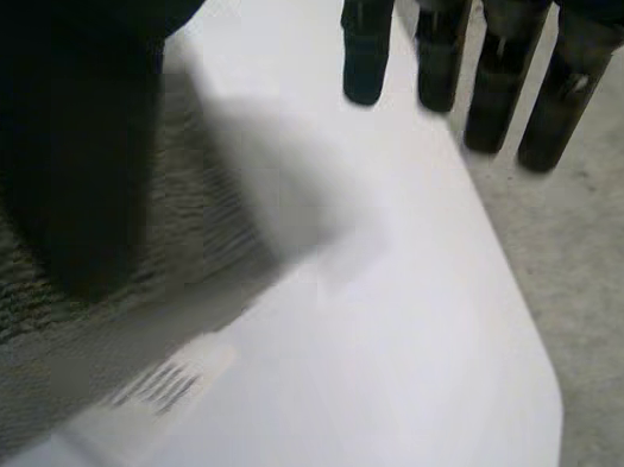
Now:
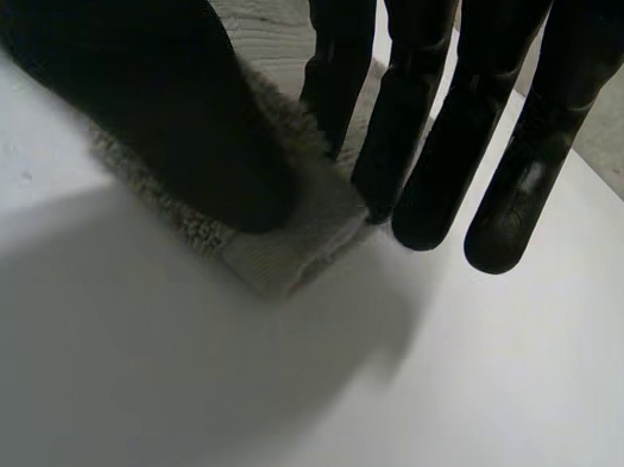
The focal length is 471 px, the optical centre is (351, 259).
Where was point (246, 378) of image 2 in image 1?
out of view
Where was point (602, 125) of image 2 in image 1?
[531, 219]
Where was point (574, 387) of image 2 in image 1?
out of view
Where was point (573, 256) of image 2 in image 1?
[420, 419]
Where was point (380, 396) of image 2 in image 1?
out of view
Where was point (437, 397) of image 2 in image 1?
out of view
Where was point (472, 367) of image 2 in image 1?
out of view
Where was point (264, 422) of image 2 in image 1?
out of view
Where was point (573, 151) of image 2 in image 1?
[493, 237]
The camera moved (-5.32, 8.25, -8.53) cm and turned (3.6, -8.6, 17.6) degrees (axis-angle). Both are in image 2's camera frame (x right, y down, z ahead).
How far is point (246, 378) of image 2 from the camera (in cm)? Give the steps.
Match in image 1: out of view, so can't triangulate
Estimated depth ≈ 12.1 cm
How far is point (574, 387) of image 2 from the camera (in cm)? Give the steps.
Match in image 1: out of view, so can't triangulate
Estimated depth ≈ 22.0 cm
